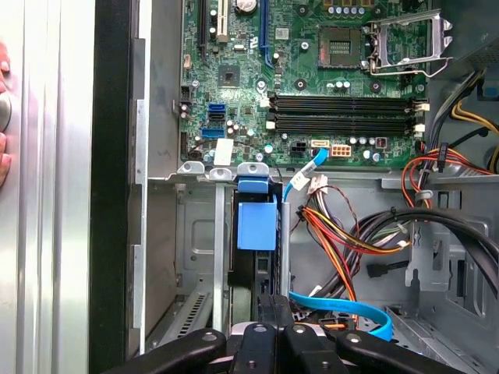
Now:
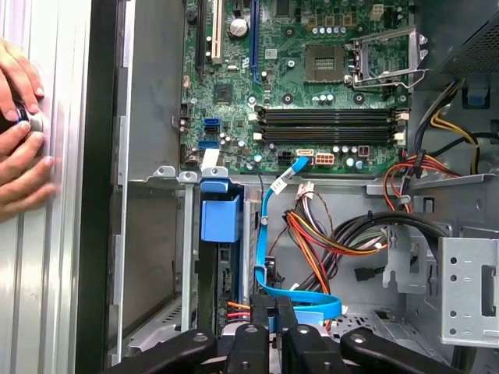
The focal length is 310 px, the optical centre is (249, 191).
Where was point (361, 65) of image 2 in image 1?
[379, 51]
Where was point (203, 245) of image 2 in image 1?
[237, 254]
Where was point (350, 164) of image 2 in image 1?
[367, 156]
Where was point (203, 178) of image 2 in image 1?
[238, 175]
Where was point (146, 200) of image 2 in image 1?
[152, 197]
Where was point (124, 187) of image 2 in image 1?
[144, 187]
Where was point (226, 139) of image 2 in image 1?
[234, 128]
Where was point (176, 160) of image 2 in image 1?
[175, 150]
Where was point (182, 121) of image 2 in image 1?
[184, 107]
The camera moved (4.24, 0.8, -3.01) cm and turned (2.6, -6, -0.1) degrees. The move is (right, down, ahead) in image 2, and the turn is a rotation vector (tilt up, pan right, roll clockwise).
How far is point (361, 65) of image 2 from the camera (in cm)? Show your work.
In image 1: (379, 51)
Lens distortion: small
Without the rotation = (379, 51) rotated by (-2.6, 6, 0.1) degrees = (416, 61)
Shift in x = 416 - 361 = 55 px
Pixels from centre = 416 - 249 = 167 px
Depth = (focal length * move right - pixels from centre * move ahead) / shift = (310 * 4.24 - 167 * (-3.01)) / 55 = (1314.4 - (-502.67)) / 55 = 1817.07 / 55 = 33.0 cm
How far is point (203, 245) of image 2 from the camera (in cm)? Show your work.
In image 1: (237, 254)
Lens distortion: small
Without the rotation = (237, 254) rotated by (-2.6, 6, 0.1) degrees = (269, 269)
Shift in x = 269 - 203 = 66 px
Pixels from centre = 269 - 249 = 20 px
Depth = (focal length * move right - pixels from centre * move ahead) / shift = (310 * 4.24 - 20 * (-3.01)) / 66 = (1314.4 - (-60.2)) / 66 = 1374.6 / 66 = 20.8 cm
